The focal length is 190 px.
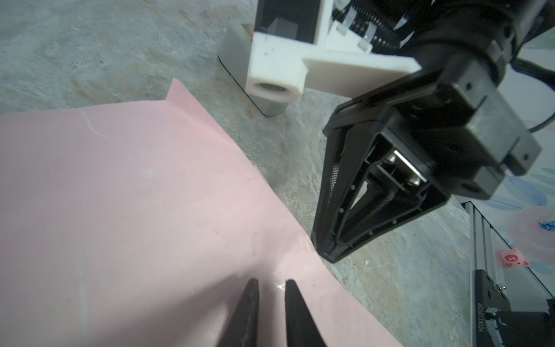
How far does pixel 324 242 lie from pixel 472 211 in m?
0.586

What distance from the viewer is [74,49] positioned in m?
0.188

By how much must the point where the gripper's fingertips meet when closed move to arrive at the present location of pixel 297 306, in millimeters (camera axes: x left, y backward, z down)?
(-9, 22, -4)

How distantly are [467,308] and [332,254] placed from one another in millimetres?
351

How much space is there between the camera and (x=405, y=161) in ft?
0.347

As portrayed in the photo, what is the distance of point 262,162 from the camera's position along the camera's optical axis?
0.236m

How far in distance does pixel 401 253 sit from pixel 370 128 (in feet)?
0.837

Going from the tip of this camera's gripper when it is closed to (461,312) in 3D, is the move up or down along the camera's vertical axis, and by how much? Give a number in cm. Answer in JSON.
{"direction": "down", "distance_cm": 14.1}

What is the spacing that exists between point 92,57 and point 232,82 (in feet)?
0.481

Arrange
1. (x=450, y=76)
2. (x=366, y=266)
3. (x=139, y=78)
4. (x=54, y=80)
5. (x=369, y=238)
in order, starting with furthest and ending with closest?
1. (x=366, y=266)
2. (x=139, y=78)
3. (x=54, y=80)
4. (x=369, y=238)
5. (x=450, y=76)

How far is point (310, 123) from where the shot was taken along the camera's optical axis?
319 mm

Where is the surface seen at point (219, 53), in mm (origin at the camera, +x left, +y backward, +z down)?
(77, -278, -165)

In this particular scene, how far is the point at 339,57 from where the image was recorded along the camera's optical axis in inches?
3.91

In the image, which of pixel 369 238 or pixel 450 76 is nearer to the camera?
pixel 450 76

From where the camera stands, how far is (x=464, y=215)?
0.452 meters

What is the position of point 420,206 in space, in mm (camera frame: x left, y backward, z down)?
(-94, -124, 18)

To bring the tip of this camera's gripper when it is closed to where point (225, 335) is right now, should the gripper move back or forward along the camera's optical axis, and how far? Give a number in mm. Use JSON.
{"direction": "back", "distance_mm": 33}

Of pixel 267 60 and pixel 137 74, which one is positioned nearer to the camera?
pixel 267 60

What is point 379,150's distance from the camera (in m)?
0.109

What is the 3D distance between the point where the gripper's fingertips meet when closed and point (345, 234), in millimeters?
58

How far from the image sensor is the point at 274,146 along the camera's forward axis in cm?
25.8

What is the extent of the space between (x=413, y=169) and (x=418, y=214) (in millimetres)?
31

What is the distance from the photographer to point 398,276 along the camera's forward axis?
0.852 ft

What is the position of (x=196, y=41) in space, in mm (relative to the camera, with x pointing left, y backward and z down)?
(110, -278, -181)

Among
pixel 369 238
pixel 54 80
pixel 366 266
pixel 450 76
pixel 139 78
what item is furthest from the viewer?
pixel 366 266

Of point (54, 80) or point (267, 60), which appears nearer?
point (267, 60)

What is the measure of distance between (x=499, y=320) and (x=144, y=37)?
61.5 cm
